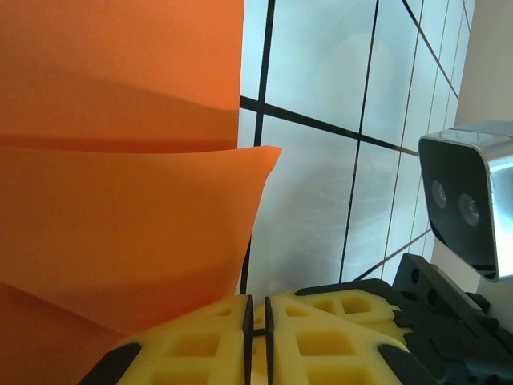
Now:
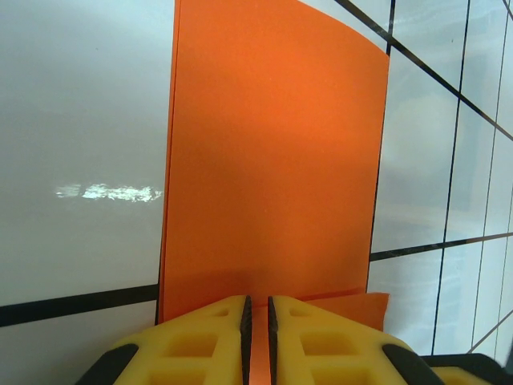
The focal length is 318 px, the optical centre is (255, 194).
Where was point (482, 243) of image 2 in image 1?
[399, 153]
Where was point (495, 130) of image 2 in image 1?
[418, 34]
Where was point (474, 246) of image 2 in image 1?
[391, 152]
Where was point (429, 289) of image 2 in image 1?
[341, 181]
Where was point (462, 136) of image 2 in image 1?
[383, 16]
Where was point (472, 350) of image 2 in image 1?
[384, 261]
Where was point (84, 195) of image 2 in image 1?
out of view
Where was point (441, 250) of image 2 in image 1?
[356, 141]
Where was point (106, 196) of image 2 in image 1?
out of view
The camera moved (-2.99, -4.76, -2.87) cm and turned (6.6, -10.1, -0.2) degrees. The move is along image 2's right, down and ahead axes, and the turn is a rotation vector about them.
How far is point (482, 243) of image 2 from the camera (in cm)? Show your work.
Same point in image 1: (399, 153)
Lens distortion: small
Without the rotation = (399, 153) rotated by (-6.6, 10.1, 0.2) degrees = (472, 188)
Parallax in y = 188 - 243 = -55 px
Pixels from centre = 188 - 194 = -6 px
Depth = (focal length * move down - pixels from centre * move ahead) / parallax = (318 * (-4.76) - (-6) * (-2.87)) / (-55) = (-1513.68 - 17.22) / (-55) = -1530.9 / (-55) = 27.8 cm
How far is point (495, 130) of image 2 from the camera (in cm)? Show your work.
Same point in image 1: (418, 34)
Lens distortion: small
Without the rotation = (418, 34) rotated by (-6.6, 10.1, 0.2) degrees = (486, 63)
Parallax in y = 63 - 130 = -67 px
Pixels from centre = 63 - 194 = -131 px
Depth = (focal length * move down - pixels from centre * move ahead) / parallax = (318 * (-4.76) - (-131) * (-2.87)) / (-67) = (-1513.68 - 375.97) / (-67) = -1889.65 / (-67) = 28.2 cm
